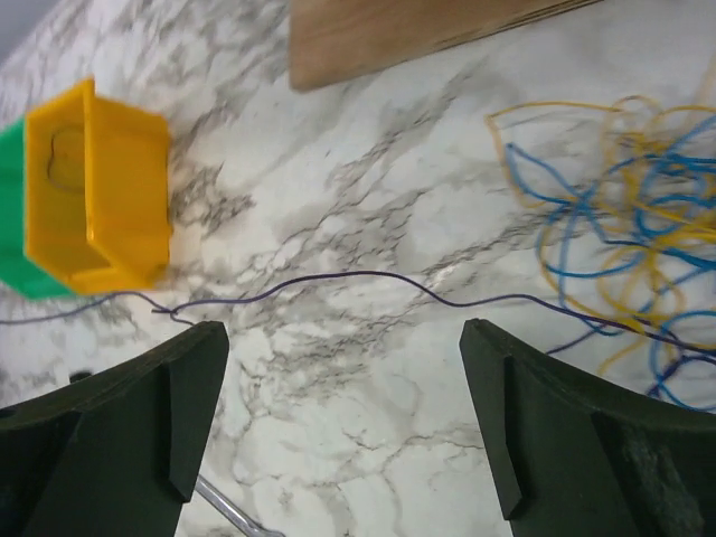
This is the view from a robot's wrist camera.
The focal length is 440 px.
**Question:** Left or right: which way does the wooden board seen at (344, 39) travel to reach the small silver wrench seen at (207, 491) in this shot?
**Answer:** Left.

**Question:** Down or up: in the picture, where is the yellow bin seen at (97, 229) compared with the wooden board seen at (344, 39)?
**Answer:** Down.

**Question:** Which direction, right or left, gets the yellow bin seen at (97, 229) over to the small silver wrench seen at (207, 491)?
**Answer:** Right.

